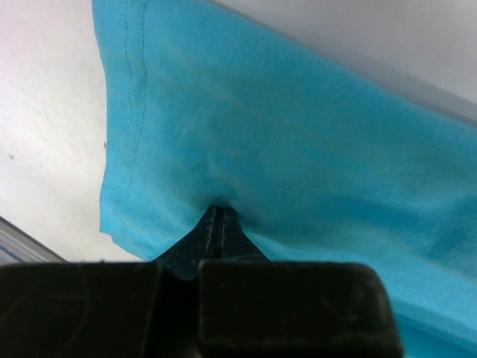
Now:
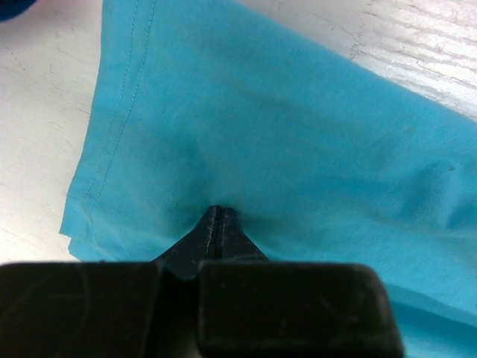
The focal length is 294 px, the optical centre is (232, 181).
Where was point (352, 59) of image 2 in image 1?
moved
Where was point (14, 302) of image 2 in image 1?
on the gripper
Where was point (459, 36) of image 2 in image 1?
out of view
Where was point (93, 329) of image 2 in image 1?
on the gripper
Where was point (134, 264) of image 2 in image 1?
on the gripper
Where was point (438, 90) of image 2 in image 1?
out of view
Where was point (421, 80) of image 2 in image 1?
out of view
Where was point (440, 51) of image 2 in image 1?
out of view
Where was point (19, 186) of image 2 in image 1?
[39, 28]
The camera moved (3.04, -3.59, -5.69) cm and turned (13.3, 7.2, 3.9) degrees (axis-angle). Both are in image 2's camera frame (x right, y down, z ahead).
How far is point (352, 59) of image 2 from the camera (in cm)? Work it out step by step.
Same point in image 1: it moved, so can't triangulate
Estimated depth ≈ 10.6 cm
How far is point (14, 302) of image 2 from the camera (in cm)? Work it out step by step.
Same point in image 1: it moves with the camera, so can't triangulate
Estimated depth ≈ 3.2 cm
